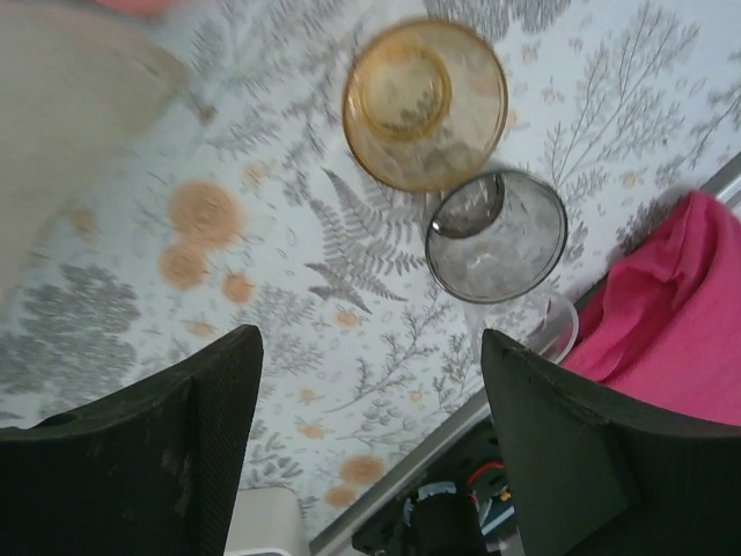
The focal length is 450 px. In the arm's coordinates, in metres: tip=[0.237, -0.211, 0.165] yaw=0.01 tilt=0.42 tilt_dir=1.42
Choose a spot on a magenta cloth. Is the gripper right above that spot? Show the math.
Magenta cloth: at (660, 335)
Going straight down, the gripper lands at: (355, 198)
Error right in the picture ~ 0.199 m
Error up in the picture ~ -0.085 m
Picture right, in the arm's axes = (cos(yaw), sin(yaw)) = (cos(0.01), sin(0.01)) = (1.000, 0.010)
Picture up, in the arm's axes = (-sin(yaw), cos(yaw)) = (-0.010, 1.000)
Move = error right * picture right + error up * picture up = 0.199 * (1.000, 0.010) + (-0.085) * (-0.010, 1.000) = (0.200, -0.083) m
New position = tip + move = (0.237, -0.211) + (0.200, -0.083) = (0.437, -0.294) m
Distance to move = sqrt(0.200**2 + (-0.083)**2) = 0.217 m
Lined up (within 0.02 m)? 0.217 >= 0.02, so no
